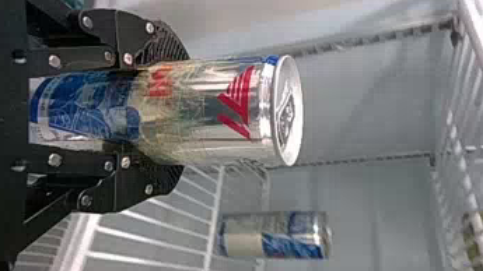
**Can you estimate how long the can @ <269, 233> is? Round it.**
0.13 metres

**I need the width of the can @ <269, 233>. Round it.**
0.05 metres

